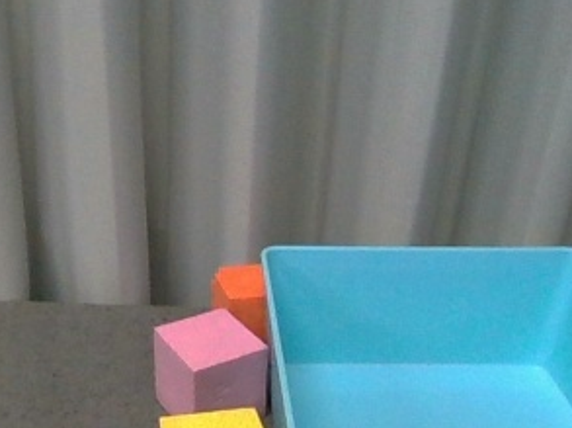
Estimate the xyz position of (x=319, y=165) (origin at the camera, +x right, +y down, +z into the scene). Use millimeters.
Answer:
(28, -42, 722)

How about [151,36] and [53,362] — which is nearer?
[53,362]

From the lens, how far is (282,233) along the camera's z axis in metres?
0.724

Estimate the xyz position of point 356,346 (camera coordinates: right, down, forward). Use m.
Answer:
(0.056, 0.107, 0.629)

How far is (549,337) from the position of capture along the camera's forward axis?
2.082 feet

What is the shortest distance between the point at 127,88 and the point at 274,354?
10.60 inches

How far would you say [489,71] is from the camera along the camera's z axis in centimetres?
69.6

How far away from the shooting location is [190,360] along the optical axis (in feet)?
1.664

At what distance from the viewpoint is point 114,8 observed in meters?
0.604

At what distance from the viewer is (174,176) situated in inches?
27.46

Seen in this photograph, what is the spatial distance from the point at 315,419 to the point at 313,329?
0.085 m

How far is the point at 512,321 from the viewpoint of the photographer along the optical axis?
63.4 cm

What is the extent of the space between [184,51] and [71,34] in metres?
0.097

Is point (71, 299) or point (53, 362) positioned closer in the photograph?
point (53, 362)

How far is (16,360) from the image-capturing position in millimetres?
603

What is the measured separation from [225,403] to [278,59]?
0.934 feet

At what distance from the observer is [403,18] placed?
25.31 inches

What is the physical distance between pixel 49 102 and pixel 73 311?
18.4 centimetres

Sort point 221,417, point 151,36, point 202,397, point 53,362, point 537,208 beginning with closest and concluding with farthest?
1. point 221,417
2. point 202,397
3. point 53,362
4. point 151,36
5. point 537,208

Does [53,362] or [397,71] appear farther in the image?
[397,71]

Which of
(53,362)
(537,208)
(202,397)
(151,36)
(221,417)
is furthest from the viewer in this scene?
(537,208)

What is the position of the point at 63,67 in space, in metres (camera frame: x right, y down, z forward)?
(-0.178, -0.117, 0.621)

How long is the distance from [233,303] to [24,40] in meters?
0.279
